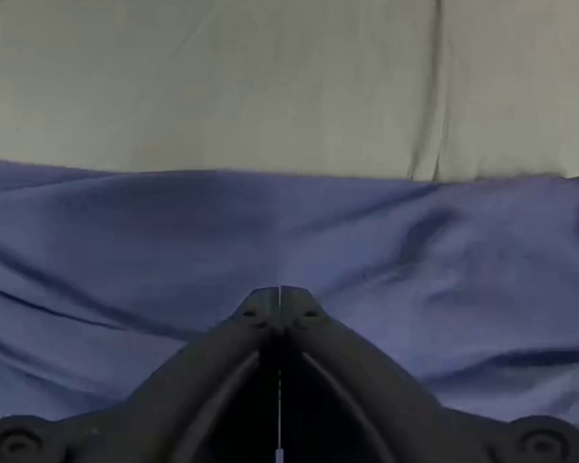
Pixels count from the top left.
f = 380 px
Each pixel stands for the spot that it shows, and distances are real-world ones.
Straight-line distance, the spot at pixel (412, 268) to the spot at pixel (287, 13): 24.4 cm.
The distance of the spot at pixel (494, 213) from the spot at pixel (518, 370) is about 10.6 cm.
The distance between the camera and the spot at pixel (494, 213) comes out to 24.1 cm.
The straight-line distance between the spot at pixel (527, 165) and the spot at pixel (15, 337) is 37.5 cm.
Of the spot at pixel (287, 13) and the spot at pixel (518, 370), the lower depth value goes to the spot at pixel (518, 370).
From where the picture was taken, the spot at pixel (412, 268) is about 22.8 cm away.
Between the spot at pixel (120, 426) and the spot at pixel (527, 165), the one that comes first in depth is the spot at pixel (120, 426).
